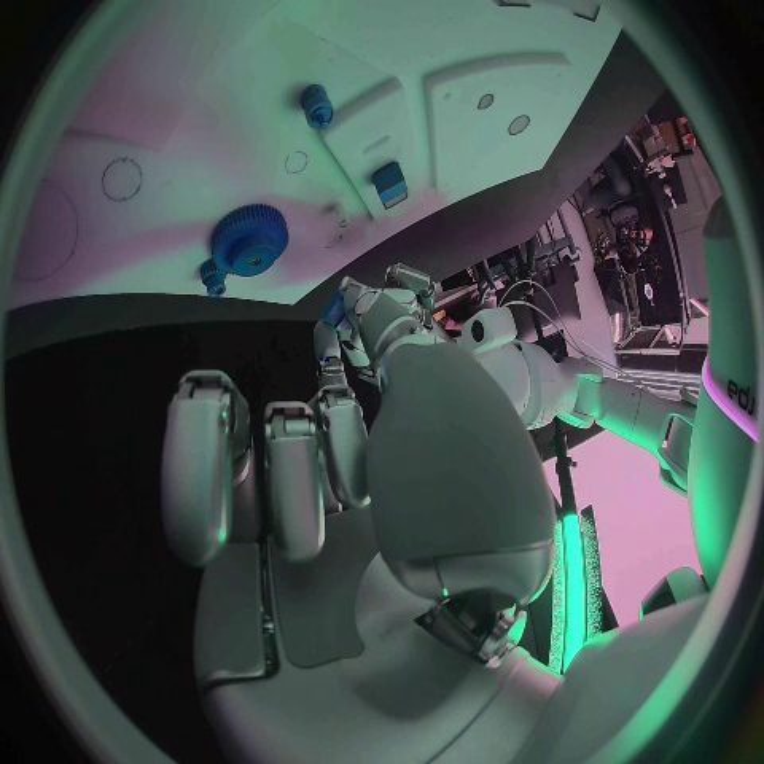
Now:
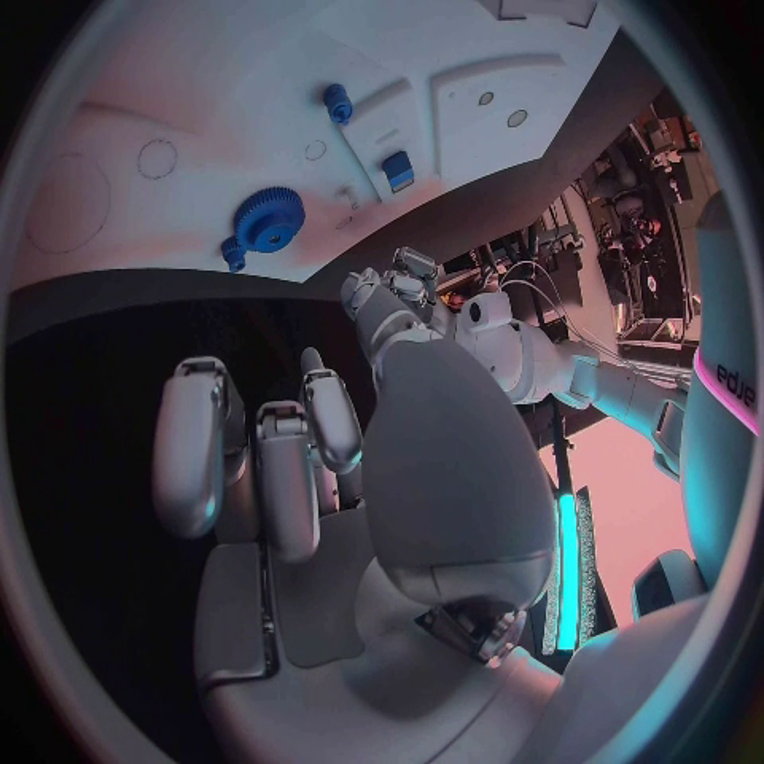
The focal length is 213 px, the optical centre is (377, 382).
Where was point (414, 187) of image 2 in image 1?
[408, 201]
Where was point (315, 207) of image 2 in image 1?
[300, 226]
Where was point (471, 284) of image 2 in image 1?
[469, 301]
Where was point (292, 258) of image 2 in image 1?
[276, 281]
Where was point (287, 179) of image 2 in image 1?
[266, 195]
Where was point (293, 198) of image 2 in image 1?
[274, 216]
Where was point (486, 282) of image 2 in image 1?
[483, 298]
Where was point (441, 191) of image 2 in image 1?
[438, 207]
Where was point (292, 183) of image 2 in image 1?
[272, 200]
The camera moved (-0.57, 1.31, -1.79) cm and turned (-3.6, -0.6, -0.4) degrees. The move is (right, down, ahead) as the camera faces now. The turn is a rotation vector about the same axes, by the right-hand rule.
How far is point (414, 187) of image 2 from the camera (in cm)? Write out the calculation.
Match in image 1: (408, 201)
Lens distortion: too large to triangulate
Depth by eye: about 19.2 cm
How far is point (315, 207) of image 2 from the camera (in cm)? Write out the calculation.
Match in image 1: (300, 226)
Lens distortion: too large to triangulate
Depth by eye: about 17.2 cm
